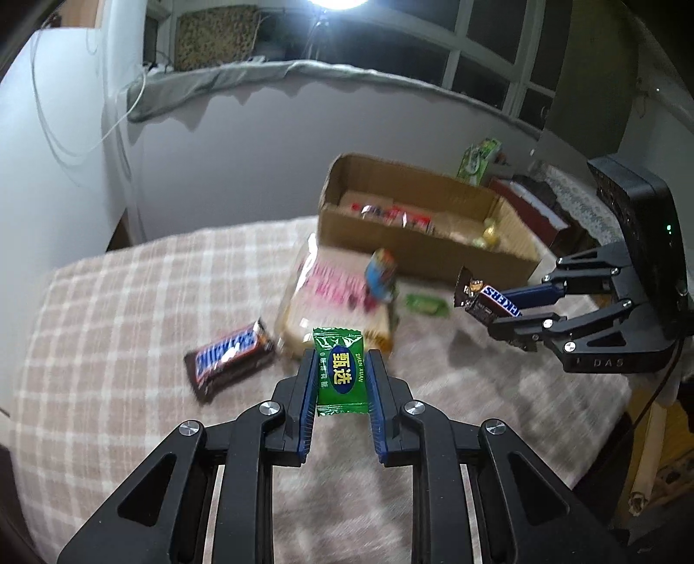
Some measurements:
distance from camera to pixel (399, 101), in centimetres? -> 60.8 cm
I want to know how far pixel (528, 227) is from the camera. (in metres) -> 0.710 m
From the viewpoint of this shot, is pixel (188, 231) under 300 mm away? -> no
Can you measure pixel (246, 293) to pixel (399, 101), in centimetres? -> 69.7 cm
